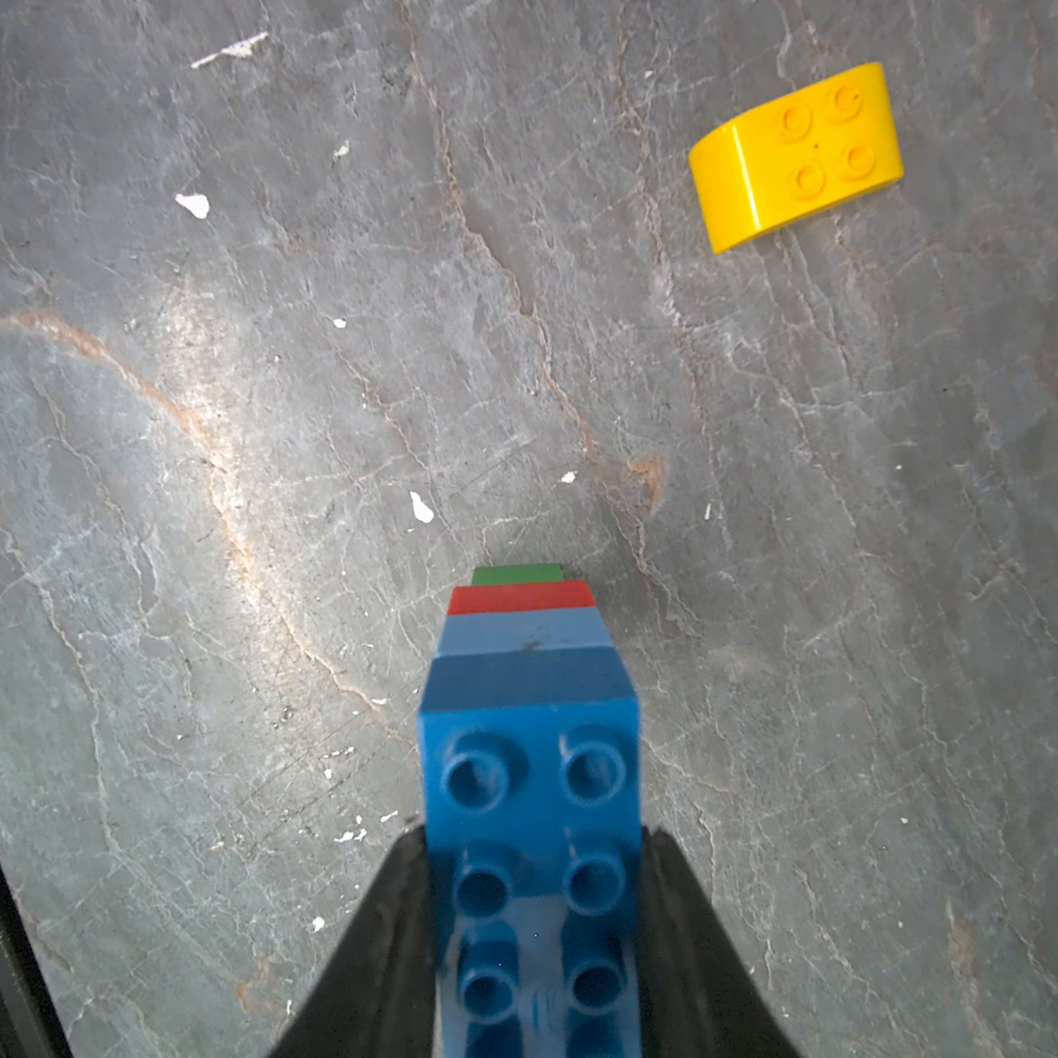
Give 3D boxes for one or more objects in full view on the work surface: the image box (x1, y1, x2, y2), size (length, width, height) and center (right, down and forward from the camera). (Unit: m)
- yellow toy brick: [689, 63, 904, 254]; [0.060, 0.033, 0.021]; [0.083, -0.108, 0.187] m

